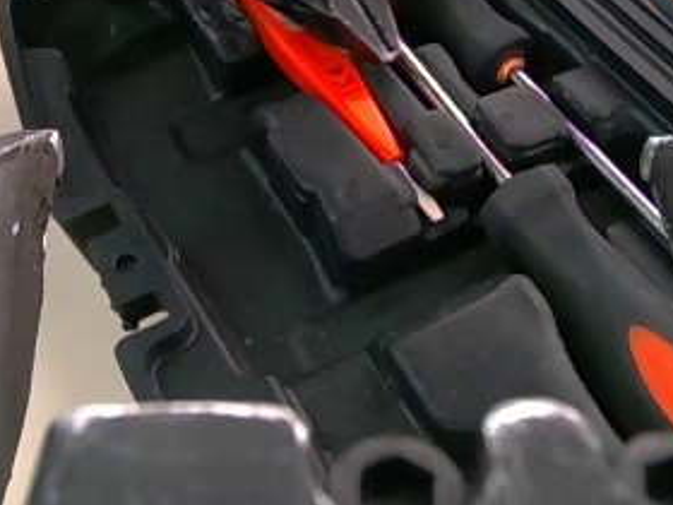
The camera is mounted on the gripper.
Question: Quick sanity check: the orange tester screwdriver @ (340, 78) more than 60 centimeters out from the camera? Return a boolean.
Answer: False

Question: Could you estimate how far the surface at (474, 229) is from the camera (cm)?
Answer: It's roughly 22.8 centimeters from the lens.

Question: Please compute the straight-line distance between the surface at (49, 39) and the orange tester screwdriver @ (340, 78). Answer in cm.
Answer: approx 9.1 centimeters

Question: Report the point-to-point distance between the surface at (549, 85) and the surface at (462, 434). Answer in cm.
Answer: Close to 10.6 centimeters.

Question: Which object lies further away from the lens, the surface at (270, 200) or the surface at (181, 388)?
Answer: The surface at (270, 200) is further away.

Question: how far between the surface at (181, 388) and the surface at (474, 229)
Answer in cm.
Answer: About 7.9 centimeters.

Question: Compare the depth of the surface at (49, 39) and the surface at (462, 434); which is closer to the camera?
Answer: It's the surface at (462, 434).

